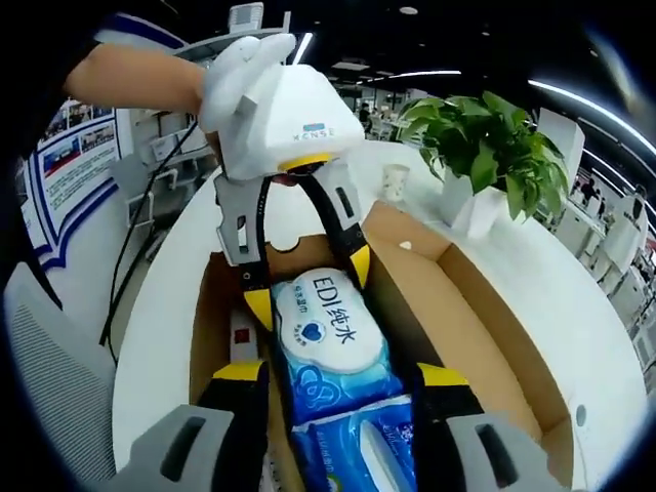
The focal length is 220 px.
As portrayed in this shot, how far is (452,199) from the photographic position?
1.320 ft

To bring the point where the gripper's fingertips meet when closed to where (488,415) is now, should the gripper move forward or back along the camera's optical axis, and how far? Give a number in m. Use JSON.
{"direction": "back", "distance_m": 0.081}

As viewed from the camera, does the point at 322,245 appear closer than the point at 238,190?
No

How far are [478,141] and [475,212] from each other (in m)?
0.149

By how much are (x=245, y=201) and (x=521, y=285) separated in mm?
448

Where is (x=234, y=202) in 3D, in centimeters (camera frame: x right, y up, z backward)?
(-6.9, 4.1, -12.7)

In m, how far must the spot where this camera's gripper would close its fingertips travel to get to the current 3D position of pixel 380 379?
0.036

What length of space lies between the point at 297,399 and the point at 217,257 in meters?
0.143

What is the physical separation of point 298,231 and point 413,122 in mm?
322

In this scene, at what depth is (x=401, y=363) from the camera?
15.6cm

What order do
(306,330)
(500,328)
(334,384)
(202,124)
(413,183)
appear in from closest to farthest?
(202,124) < (334,384) < (306,330) < (500,328) < (413,183)

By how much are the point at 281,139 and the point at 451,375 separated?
0.418 feet

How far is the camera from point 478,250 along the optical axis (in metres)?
0.373

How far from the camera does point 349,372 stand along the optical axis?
13.5 cm

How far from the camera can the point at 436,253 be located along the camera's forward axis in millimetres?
289

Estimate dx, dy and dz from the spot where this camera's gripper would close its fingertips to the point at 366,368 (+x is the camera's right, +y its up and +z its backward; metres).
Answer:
(0.008, -0.018, -0.011)

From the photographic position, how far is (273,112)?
0.069 m

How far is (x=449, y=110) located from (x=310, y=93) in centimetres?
39.0

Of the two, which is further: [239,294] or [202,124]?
[239,294]

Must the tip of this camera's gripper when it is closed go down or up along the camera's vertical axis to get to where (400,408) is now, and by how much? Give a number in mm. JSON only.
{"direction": "down", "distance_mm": 44}

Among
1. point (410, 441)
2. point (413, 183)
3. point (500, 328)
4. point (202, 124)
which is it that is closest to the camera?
point (202, 124)

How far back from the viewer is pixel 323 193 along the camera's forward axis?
0.156m

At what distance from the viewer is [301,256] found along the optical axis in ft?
0.700

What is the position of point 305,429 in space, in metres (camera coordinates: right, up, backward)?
(-0.023, -0.113, -0.114)

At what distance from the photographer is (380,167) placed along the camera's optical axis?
29.58 inches

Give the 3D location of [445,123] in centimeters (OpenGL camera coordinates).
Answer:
(19.5, 25.9, -30.1)
